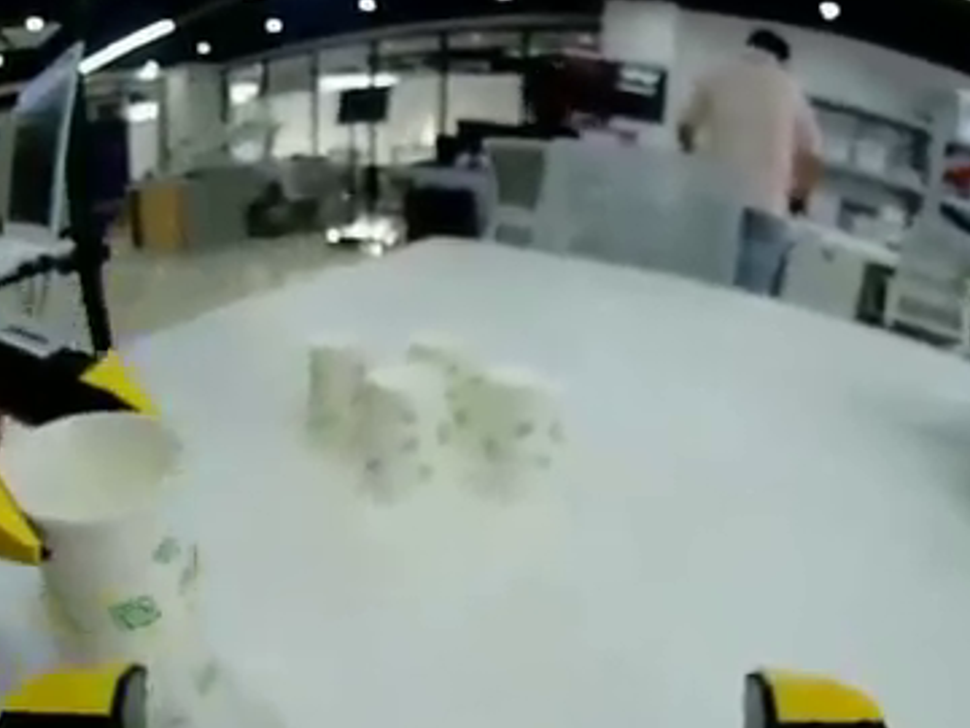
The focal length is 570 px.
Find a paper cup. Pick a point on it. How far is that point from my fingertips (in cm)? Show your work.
Where the fingertips would meet: at (485, 656), depth ≈ 12.8 cm
Paper cup: at (405, 413), depth ≈ 36.3 cm
Forward = object depth − fingertip depth = 36.3 − 12.8 = 23.5 cm
Right of the fingertips ≈ -3.2 cm
Down from the fingertips ≈ -6.1 cm
Distance = √(forward² + right² + down²) = √(23.5² + (-3.2)² + (-6.1)²) = 24.5 cm
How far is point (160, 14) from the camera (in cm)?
402.8
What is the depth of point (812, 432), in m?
0.487
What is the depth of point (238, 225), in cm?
489.1
